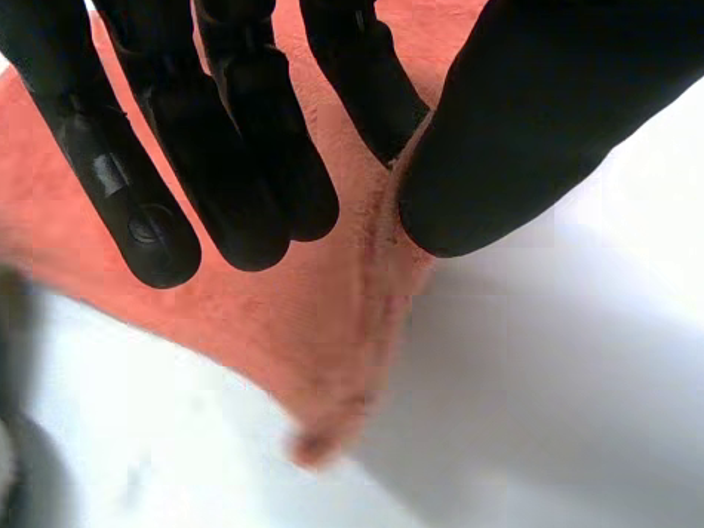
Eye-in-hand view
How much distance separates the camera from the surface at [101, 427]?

about 28.2 cm

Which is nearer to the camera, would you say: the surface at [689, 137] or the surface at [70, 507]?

the surface at [689, 137]

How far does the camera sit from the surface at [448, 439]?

about 21.6 cm

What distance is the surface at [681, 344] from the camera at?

about 19.9 cm

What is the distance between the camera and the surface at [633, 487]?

about 18.9 cm

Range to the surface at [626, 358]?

about 20.3 cm

